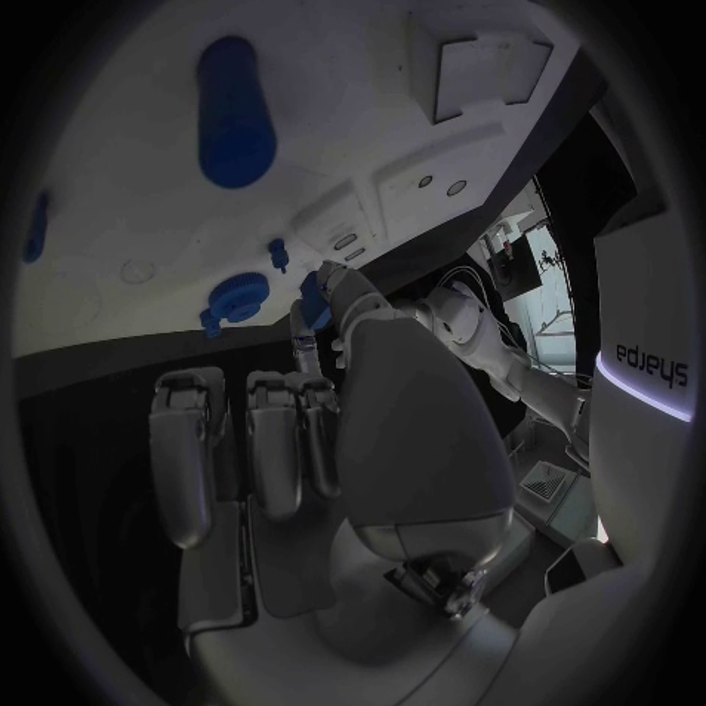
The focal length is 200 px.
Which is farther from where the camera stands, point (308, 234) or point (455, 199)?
point (455, 199)

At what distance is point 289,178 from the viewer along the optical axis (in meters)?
0.093

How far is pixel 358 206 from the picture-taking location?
138 millimetres

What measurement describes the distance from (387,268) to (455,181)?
0.733ft

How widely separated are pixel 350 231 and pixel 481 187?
0.545ft

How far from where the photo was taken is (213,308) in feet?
0.513

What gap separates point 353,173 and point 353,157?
1.3 centimetres

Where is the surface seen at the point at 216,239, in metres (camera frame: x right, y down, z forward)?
(-0.087, -0.059, 0.102)

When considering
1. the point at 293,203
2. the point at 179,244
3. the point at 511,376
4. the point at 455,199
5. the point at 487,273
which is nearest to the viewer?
the point at 179,244

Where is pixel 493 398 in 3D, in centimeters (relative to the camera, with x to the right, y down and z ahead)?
(101.3, 26.5, 122.1)

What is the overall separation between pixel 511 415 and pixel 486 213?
152.3 cm

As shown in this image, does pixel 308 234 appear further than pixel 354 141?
Yes

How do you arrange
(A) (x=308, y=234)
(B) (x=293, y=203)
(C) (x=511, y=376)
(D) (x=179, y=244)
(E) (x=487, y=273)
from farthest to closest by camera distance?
(E) (x=487, y=273), (C) (x=511, y=376), (A) (x=308, y=234), (B) (x=293, y=203), (D) (x=179, y=244)

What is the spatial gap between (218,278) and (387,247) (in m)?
0.203

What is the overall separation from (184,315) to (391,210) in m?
0.212

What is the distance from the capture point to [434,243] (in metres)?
0.337

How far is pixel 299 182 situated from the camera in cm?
10.0

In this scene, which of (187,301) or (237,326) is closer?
(187,301)

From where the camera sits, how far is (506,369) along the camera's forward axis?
17.03 inches

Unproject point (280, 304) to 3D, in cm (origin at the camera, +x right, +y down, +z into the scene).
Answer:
(-10.4, -5.6, 27.3)

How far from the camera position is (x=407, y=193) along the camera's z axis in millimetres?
144

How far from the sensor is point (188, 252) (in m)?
0.094

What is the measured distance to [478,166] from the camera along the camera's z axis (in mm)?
133
